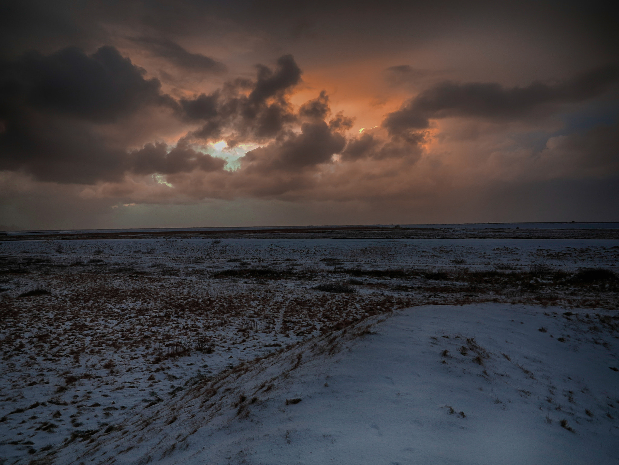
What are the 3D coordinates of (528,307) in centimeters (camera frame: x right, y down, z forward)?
(757, 258, 984)

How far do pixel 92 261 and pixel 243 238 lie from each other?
102ft

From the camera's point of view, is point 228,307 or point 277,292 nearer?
point 228,307

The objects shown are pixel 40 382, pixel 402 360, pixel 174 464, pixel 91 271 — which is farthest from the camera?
pixel 91 271

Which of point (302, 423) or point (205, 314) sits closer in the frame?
point (302, 423)

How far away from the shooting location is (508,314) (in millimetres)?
8914

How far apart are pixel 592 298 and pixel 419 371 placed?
47.2 ft

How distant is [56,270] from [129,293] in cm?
1708

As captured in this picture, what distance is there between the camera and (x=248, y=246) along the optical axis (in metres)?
45.1

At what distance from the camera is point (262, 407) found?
14.3 feet

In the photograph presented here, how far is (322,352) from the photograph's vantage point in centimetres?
624

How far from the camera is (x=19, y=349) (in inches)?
333

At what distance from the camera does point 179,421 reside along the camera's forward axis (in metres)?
4.72

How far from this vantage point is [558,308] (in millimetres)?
9797

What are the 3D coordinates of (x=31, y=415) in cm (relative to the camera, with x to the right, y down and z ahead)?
(-540, 355, 552)

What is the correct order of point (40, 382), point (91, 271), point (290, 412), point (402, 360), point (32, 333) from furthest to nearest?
point (91, 271) > point (32, 333) > point (40, 382) > point (402, 360) > point (290, 412)

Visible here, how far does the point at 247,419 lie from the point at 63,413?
4.35 m

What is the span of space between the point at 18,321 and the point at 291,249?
30.9 m

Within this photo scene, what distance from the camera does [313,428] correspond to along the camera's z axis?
3566 mm

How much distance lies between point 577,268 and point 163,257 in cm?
4307

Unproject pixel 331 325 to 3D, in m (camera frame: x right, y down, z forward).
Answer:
(0.86, 3.65, 11.20)

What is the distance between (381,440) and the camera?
330 centimetres

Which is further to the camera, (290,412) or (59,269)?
(59,269)
